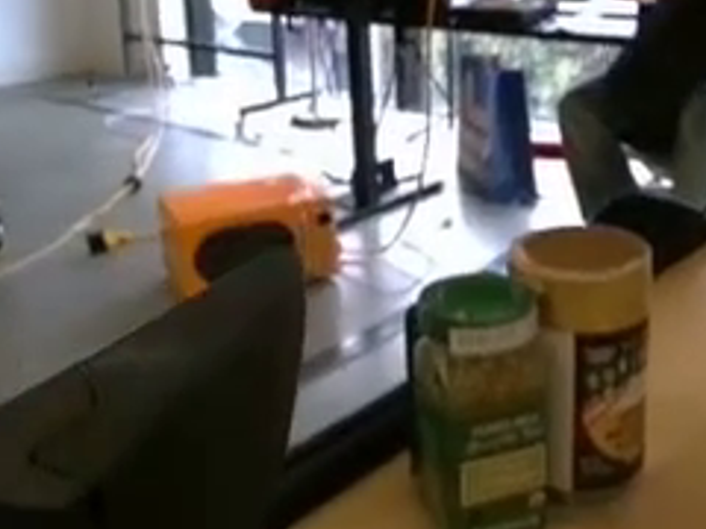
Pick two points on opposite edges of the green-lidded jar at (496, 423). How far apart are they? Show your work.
True size ≈ 4.8 cm
Edge pixels: (419, 423), (545, 423)
Size in pixels = 545 − 419 = 126 px
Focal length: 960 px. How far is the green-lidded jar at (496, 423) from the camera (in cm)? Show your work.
Depth = focal length × true size ÷ size in pixels = 960 × 4.8 ÷ 126 = 36.6 cm
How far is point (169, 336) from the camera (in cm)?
8.0
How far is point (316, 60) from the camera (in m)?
4.162
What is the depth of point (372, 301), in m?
2.694
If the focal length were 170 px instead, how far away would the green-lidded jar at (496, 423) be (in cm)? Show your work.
Depth = focal length × true size ÷ size in pixels = 170 × 4.8 ÷ 126 = 6.5 cm
